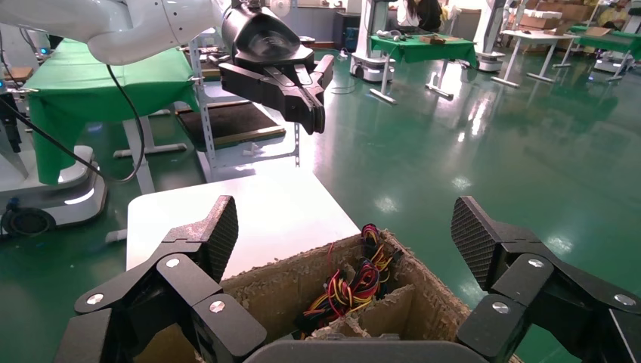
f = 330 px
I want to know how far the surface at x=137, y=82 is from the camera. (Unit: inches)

~50.3 inches

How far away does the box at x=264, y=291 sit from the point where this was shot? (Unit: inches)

~17.0 inches

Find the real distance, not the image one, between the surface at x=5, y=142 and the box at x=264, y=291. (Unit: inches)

~72.1 inches

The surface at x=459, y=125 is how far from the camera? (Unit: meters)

~3.277 meters

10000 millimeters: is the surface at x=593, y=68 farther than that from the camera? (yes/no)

no

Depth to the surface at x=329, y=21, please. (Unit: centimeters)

~584.4 centimeters

